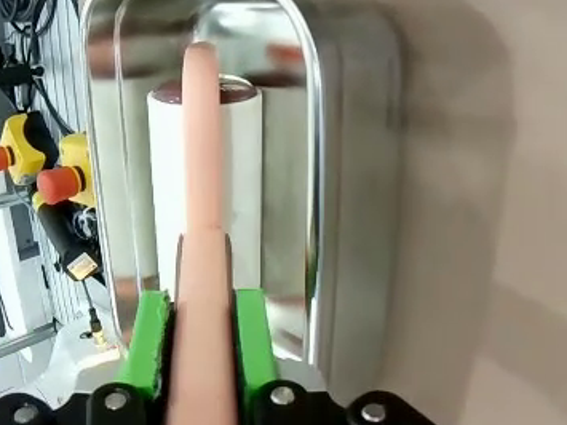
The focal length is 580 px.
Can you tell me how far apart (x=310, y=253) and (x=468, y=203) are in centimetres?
6.1

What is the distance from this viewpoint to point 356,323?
0.198m

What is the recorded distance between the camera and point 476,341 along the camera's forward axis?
0.641 feet

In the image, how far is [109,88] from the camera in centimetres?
22.8

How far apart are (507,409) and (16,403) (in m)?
0.166

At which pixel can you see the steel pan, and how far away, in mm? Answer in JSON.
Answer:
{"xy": [348, 202], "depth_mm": 171}

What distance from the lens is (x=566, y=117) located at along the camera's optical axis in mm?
152

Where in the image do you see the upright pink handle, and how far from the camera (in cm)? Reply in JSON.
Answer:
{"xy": [200, 154], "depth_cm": 16.6}

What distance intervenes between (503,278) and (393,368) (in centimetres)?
6.7

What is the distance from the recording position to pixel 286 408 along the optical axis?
0.103 m

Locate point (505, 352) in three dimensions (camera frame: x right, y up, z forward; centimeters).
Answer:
(7.8, -4.9, 18.8)

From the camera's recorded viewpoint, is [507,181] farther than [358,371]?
No

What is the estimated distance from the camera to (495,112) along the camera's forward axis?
0.551ft

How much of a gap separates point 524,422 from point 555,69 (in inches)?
4.78

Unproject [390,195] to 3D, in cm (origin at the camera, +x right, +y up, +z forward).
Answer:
(3.7, 0.6, 19.7)

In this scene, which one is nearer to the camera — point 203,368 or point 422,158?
point 203,368

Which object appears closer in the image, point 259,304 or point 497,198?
point 259,304

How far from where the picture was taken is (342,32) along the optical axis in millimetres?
157

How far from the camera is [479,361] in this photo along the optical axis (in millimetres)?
197
